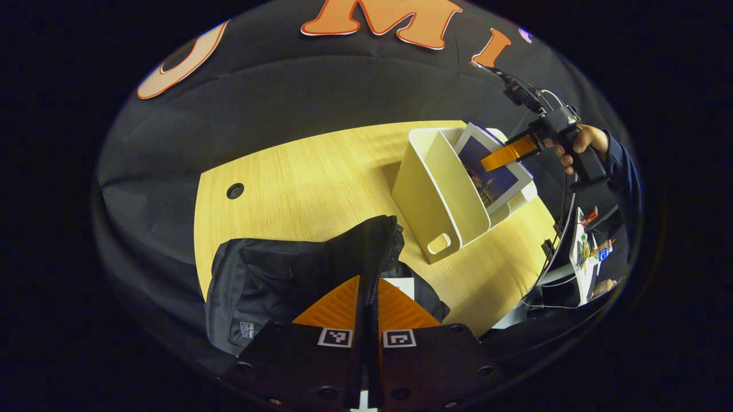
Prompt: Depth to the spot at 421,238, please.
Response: Looking through the camera, the spot at 421,238 is about 15.0 inches away.

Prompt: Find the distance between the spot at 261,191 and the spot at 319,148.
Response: The 3D distance between the spot at 261,191 and the spot at 319,148 comes to 9.3 inches.

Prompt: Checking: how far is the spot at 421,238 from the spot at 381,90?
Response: The spot at 421,238 and the spot at 381,90 sit about 19.2 inches from each other.

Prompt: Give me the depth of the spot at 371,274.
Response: The z-distance from the camera to the spot at 371,274 is 5.1 inches.

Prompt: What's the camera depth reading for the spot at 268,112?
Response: The range from the camera to the spot at 268,112 is 14.9 inches.

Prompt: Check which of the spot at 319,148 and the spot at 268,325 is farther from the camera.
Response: Of the spot at 319,148 and the spot at 268,325, the one with the larger depth is the spot at 319,148.

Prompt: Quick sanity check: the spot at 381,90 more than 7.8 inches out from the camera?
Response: Yes.

